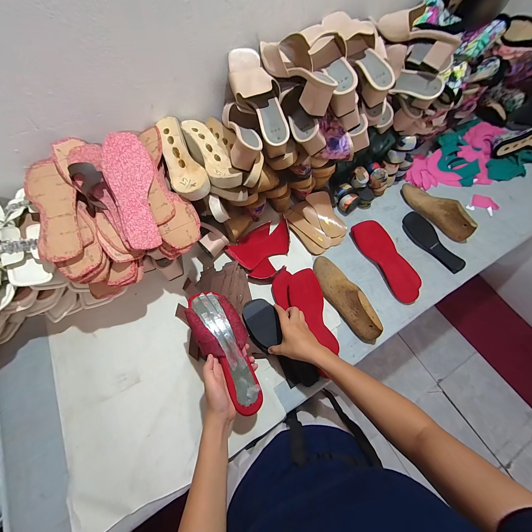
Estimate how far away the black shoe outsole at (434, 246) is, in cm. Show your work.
Edges: (404, 216), (460, 271)
Physical size ~ 23.3 cm
Size in pixels = sqrt((460 - 404)**2 + (271 - 216)**2) = 78 px
Focal length ~ 230 px
Depth = focal length * physical size / size in pixels = 230 * 23.3 / 78 = 68.7 cm
